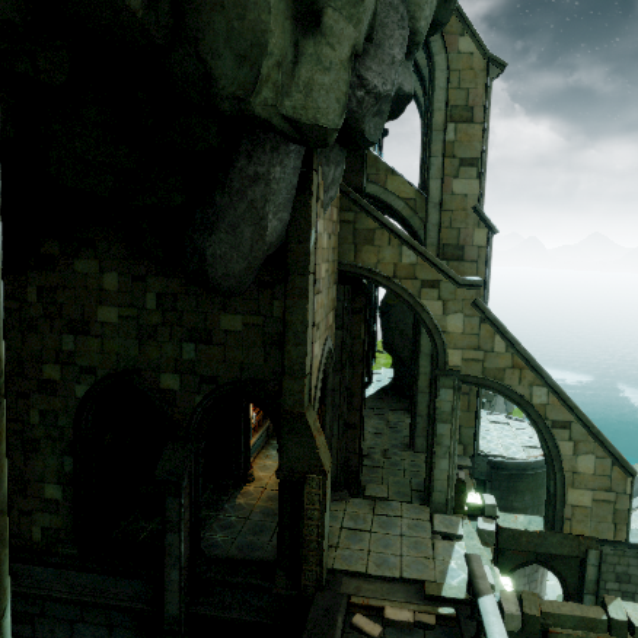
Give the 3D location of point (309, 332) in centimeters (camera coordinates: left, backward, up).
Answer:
(19, -1132, -29)

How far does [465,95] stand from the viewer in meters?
17.1

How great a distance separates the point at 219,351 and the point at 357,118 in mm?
6516

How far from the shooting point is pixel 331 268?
13.7 meters

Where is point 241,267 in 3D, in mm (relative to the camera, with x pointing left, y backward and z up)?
(1709, -10511, 1193)

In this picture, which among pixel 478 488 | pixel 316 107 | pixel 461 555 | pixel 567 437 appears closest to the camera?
pixel 316 107

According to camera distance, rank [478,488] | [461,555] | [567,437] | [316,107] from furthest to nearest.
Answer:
[478,488], [567,437], [461,555], [316,107]

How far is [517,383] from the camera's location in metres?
14.4

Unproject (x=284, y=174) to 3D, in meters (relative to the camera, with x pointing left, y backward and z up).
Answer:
(0.72, -10.10, 3.21)

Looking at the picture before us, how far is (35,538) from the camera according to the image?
533 inches

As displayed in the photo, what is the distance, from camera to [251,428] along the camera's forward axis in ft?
55.4

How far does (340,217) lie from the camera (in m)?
14.5

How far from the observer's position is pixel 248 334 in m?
11.5

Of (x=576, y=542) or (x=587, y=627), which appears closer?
(x=587, y=627)

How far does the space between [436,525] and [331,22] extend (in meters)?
13.9

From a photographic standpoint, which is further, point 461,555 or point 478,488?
point 478,488

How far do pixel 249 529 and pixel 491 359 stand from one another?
890 centimetres

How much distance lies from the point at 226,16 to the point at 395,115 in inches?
236

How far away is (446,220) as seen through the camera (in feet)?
58.8

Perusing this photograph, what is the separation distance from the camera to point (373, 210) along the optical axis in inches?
557

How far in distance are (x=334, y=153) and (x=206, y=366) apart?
6164 mm

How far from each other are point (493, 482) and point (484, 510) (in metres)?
4.22

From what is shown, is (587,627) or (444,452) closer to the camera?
(587,627)
